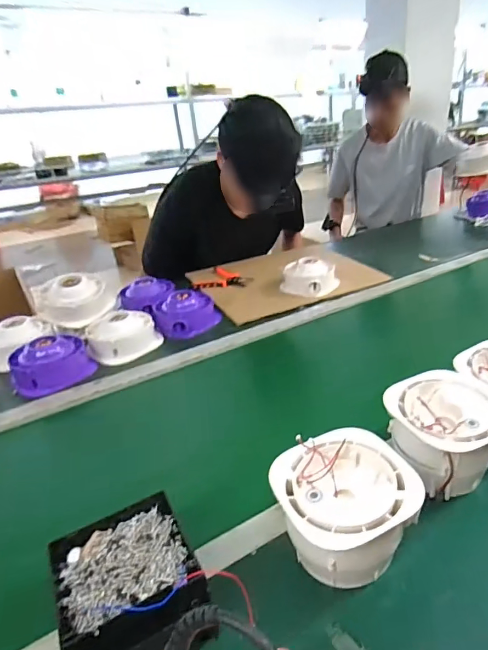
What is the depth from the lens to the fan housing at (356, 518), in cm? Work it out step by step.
Edge pixels: (346, 427), (346, 589)
True size across the view ≈ 17.7 cm
Size in the image = 589 - 427 = 162 px
Focal length ≈ 430 px
Distance = focal length × true size / size in the image = 430 × 17.7 / 162 = 47.0 cm
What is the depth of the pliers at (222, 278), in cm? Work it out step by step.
Edge pixels: (193, 283), (251, 280)
True size across the view ≈ 16.2 cm
Size in the image = √((251 - 193)² + (283 - 280)²) = 58 px
Distance = focal length × true size / size in the image = 430 × 16.2 / 58 = 120.1 cm
